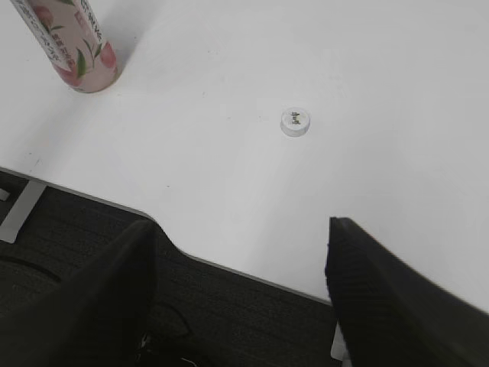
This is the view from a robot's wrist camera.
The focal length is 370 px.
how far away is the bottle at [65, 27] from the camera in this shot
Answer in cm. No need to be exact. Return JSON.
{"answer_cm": 34}

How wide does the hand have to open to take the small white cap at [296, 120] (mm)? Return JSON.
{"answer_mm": 29}

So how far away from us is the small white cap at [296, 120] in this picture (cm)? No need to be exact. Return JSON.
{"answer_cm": 38}

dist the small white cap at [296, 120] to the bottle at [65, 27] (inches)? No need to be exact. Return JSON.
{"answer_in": 9}

